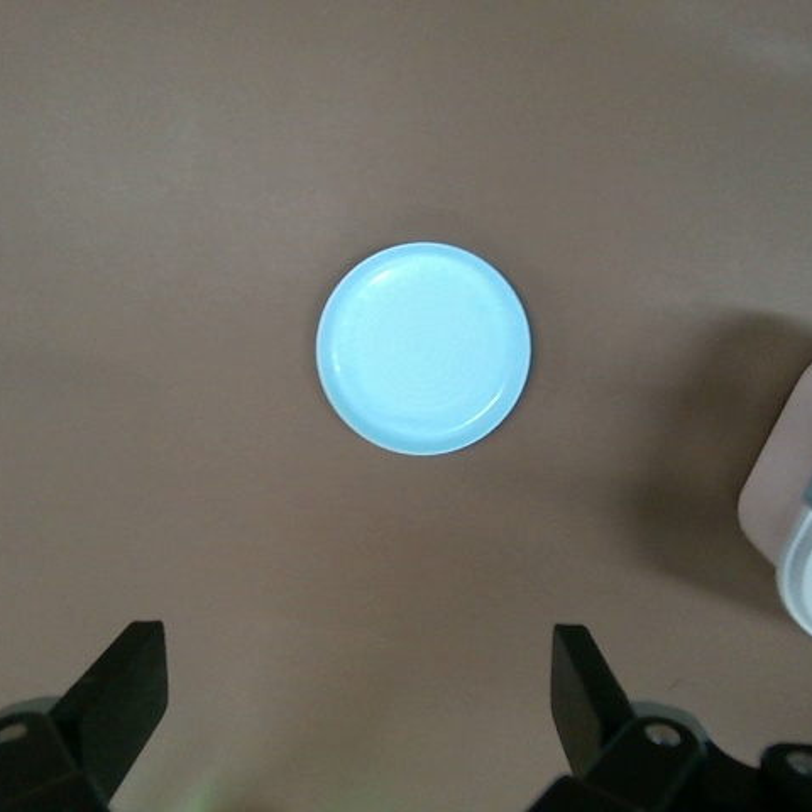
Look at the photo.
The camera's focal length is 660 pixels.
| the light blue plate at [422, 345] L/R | Right |
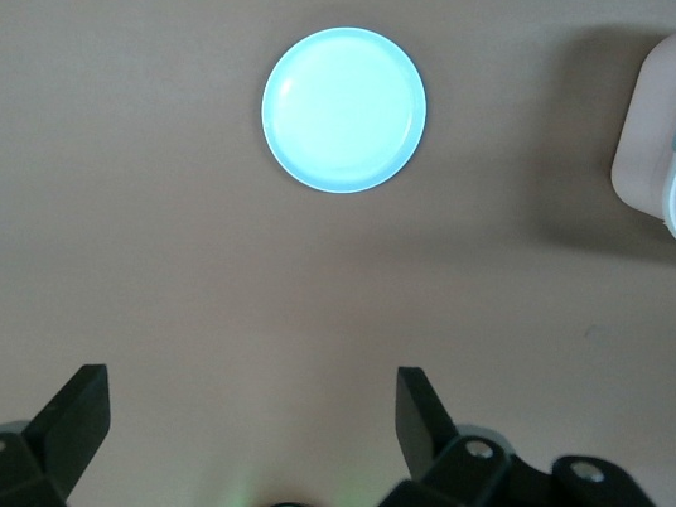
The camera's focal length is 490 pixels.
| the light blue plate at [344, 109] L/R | Right |
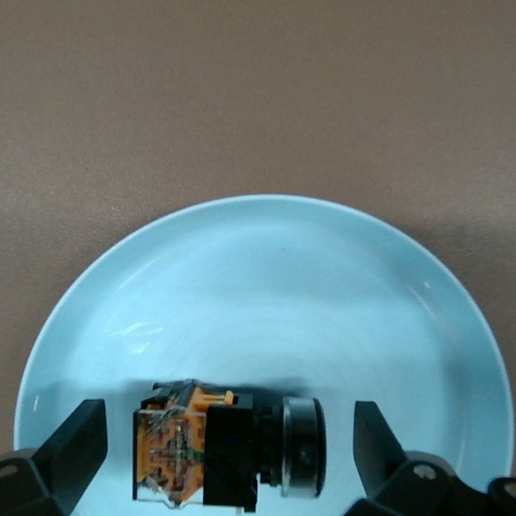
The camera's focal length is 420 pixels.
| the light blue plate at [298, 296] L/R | Right |
